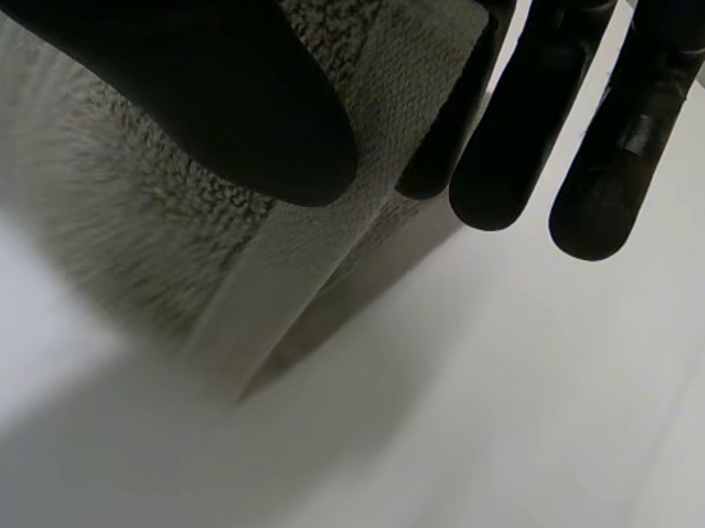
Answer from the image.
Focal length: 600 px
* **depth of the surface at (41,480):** 0.169 m
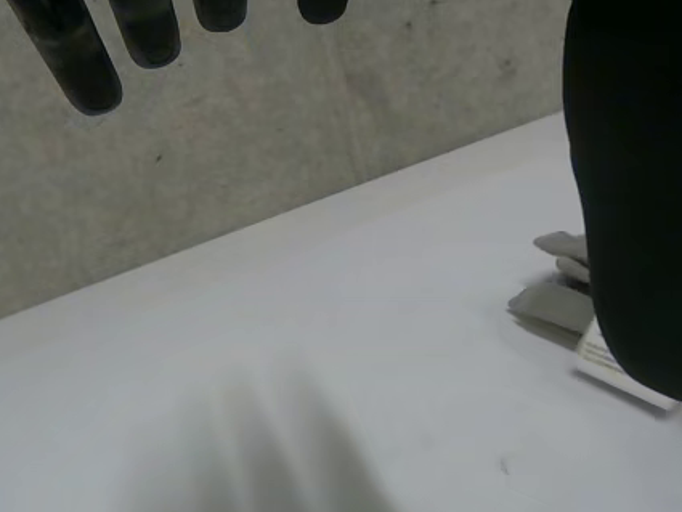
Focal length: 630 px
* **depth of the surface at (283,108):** 0.686 m
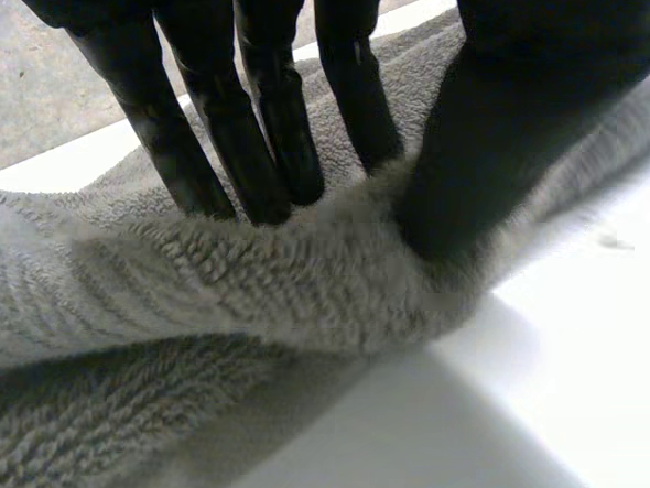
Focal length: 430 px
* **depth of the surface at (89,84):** 0.623 m
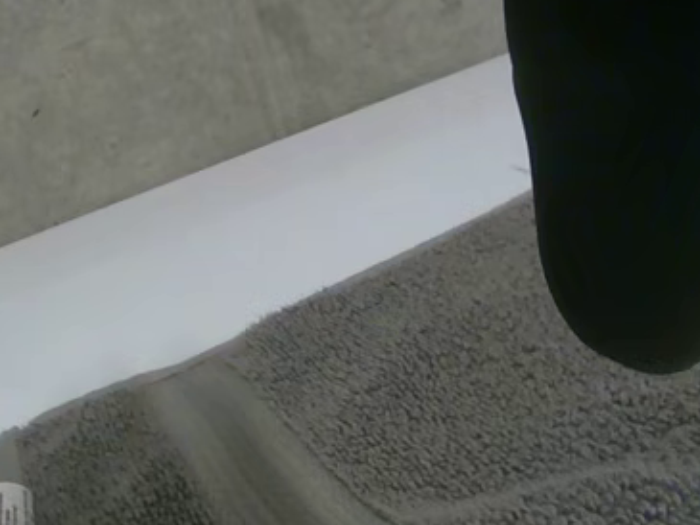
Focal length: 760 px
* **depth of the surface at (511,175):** 0.489 m
